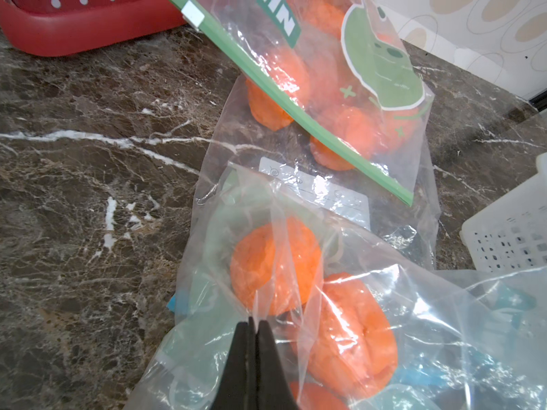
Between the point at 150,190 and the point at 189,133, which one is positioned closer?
the point at 150,190

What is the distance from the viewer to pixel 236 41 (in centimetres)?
16.8

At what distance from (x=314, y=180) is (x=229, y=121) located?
4.42 inches

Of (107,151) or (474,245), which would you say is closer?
(107,151)

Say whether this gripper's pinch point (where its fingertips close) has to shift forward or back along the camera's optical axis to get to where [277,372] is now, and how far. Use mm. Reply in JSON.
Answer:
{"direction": "back", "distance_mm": 26}

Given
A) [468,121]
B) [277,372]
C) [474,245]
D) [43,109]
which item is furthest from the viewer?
[468,121]

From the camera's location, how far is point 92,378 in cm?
13.3

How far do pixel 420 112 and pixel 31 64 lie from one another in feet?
1.202

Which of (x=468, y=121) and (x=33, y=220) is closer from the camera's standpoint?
(x=33, y=220)

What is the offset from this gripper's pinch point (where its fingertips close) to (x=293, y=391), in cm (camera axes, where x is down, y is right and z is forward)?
(5.2, 2.0, 4.2)

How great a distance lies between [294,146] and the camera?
272mm

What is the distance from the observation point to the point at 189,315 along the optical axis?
157 millimetres

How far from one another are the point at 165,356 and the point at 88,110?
0.662 feet

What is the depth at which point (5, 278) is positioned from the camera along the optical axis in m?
0.131

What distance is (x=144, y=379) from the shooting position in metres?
0.142

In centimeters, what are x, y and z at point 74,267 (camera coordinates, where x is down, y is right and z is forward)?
(4.1, -13.9, 14.7)

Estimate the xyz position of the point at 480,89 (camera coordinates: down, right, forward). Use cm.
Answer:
(-24.7, 46.7, 57.1)

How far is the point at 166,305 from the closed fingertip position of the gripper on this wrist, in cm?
9.9

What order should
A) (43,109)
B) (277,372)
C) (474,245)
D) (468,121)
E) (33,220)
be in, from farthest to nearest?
(468,121) > (474,245) > (43,109) > (33,220) > (277,372)

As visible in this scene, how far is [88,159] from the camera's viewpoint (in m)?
0.176

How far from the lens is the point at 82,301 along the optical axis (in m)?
0.143

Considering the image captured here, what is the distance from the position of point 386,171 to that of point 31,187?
11.44 inches

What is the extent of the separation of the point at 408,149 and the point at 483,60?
615 millimetres

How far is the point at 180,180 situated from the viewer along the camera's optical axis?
0.201 m

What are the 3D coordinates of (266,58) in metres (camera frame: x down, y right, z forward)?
(-0.107, -0.007, 0.178)

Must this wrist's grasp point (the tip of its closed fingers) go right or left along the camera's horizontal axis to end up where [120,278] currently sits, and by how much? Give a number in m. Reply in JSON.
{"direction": "left", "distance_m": 0.102}

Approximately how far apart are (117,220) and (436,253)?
348 mm
